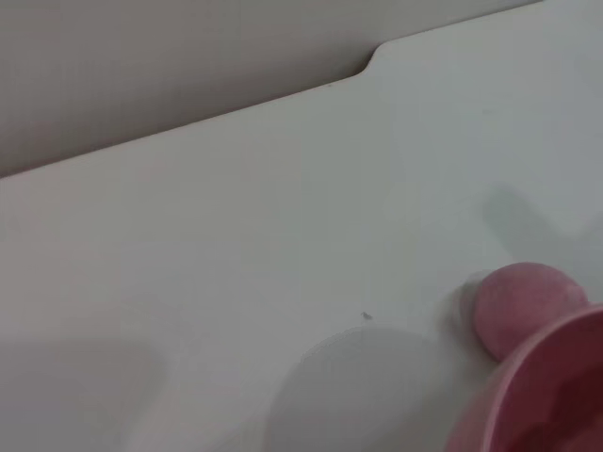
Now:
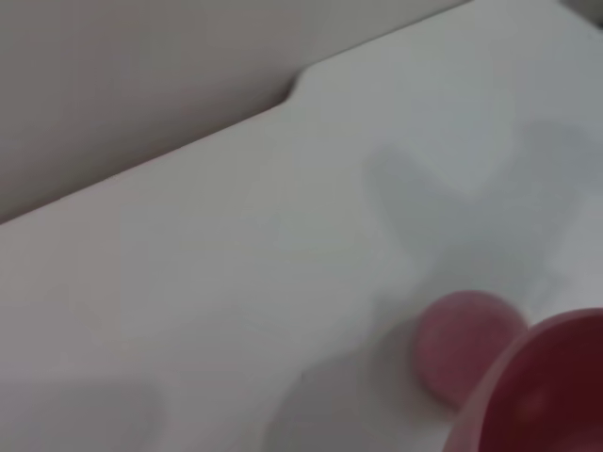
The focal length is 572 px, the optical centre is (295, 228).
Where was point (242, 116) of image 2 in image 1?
[314, 83]
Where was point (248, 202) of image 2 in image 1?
[317, 161]
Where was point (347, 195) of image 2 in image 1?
[410, 166]
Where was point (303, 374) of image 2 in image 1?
[360, 320]
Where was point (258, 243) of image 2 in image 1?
[325, 199]
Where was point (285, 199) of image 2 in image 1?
[352, 162]
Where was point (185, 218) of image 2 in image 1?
[259, 168]
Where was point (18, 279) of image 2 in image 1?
[109, 200]
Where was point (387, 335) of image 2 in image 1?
[439, 298]
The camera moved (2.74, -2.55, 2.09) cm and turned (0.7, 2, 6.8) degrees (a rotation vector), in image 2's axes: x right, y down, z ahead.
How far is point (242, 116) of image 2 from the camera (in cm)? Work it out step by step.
Same point in image 1: (314, 83)
Lens distortion: small
Corrected for the turn = (314, 83) rotated by (-0.7, -2, -6.8) degrees = (277, 90)
Shift in x = 277 - 242 = 35 px
Pixels from centre = 277 - 295 = -18 px
Depth = (focal length * move right - pixels from centre * move ahead) / shift = (572 * 2.74 - (-18) * 2.09) / 35 = (1567.28 - (-37.62)) / 35 = 1604.9 / 35 = 45.9 cm
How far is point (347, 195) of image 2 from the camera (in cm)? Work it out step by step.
Same point in image 1: (410, 166)
Lens distortion: small
Corrected for the turn = (410, 166) rotated by (-0.7, -2, -6.8) degrees = (382, 162)
Shift in x = 382 - 347 = 35 px
Pixels from centre = 382 - 295 = 87 px
Depth = (focal length * move right - pixels from centre * move ahead) / shift = (572 * 2.74 - 87 * 2.09) / 35 = (1567.28 - 181.83) / 35 = 1385.45 / 35 = 39.6 cm
